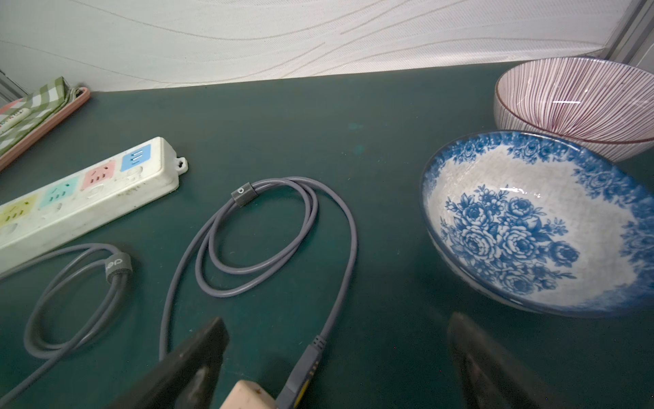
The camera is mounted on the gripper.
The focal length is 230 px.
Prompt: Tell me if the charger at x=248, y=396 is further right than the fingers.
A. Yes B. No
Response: B.

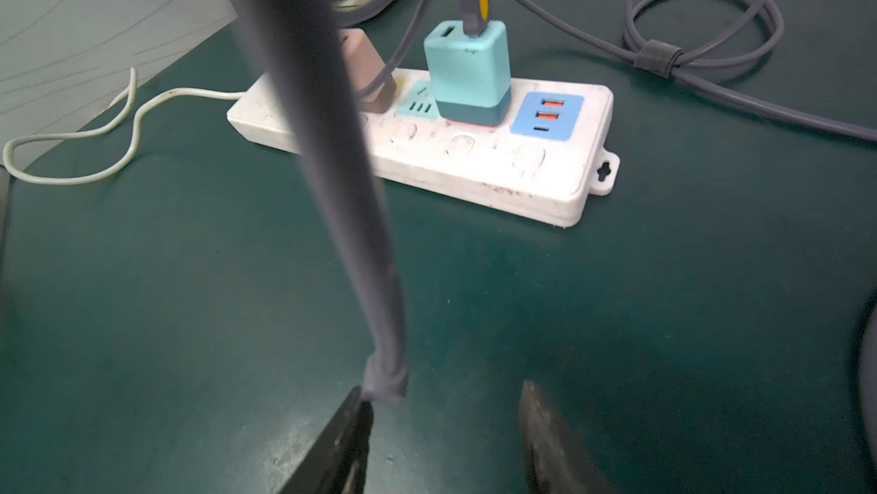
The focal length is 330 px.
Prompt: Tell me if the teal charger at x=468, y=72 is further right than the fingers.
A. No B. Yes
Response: B.

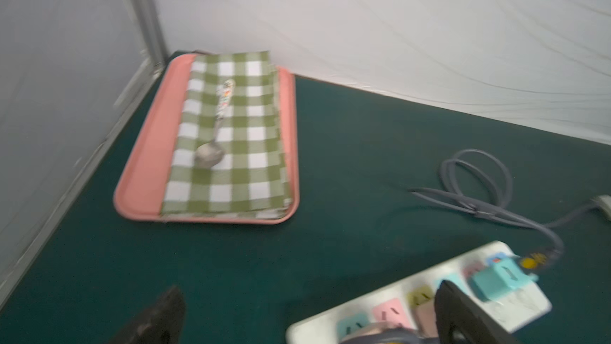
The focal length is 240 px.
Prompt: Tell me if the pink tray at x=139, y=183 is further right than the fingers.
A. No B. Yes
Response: A.

